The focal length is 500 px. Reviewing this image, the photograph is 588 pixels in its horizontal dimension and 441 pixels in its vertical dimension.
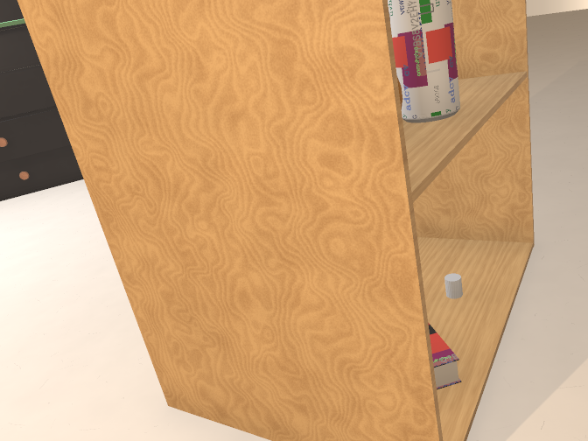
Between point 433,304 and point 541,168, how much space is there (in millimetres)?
501

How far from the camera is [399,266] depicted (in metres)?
0.288

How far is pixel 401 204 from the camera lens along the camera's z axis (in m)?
0.271

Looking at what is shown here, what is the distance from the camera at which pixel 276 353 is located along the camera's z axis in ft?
1.246

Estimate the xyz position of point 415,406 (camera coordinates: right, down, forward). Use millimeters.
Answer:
(80, 123, 327)

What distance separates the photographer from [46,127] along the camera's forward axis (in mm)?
1529

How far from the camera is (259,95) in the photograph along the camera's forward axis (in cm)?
29.2

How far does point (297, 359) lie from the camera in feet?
1.215

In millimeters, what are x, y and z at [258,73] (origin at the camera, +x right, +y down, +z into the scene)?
(-20, -84, 286)

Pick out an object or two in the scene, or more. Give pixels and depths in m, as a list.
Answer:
- cap (453, 286): 0.559 m

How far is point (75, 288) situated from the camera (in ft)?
2.754

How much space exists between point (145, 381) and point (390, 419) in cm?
31.5

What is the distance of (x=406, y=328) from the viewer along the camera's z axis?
0.304 m

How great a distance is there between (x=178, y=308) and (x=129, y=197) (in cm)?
10.3

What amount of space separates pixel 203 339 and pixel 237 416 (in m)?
0.081

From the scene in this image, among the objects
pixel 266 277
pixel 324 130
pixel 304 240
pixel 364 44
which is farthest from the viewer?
pixel 266 277

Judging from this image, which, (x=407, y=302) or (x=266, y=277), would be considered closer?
(x=407, y=302)
